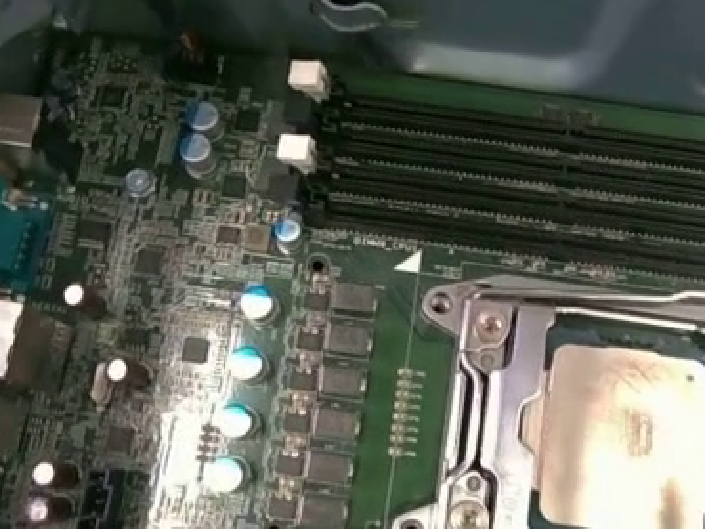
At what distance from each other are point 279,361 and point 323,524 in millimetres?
40

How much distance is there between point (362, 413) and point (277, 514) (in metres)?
0.031

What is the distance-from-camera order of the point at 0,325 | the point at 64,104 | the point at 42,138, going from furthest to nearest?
1. the point at 64,104
2. the point at 42,138
3. the point at 0,325

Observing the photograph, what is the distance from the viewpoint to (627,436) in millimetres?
172

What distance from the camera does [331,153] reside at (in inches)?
7.59

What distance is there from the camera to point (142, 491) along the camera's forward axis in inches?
7.12

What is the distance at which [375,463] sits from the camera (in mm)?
180

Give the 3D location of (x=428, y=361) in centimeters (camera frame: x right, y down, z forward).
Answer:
(1.9, 2.4, 18.7)

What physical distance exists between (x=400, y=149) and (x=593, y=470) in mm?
93

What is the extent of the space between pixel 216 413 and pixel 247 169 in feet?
0.210

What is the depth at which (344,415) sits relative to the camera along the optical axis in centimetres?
17.7

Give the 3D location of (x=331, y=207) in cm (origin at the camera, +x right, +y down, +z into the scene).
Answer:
(-0.5, -1.4, 19.4)

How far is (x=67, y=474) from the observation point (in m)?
0.177

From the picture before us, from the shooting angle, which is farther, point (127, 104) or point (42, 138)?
point (127, 104)

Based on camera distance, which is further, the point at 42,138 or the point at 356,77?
the point at 356,77

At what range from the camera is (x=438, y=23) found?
19.5 cm

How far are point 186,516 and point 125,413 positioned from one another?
2.9 cm

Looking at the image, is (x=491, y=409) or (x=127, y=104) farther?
(x=127, y=104)

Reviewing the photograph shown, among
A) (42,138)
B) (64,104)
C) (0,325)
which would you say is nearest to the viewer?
(0,325)

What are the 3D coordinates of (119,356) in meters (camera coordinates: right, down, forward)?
(-0.057, 0.023, 0.189)

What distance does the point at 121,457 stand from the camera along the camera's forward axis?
7.21 inches

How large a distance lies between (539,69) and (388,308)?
0.250 feet

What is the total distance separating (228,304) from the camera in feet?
0.632
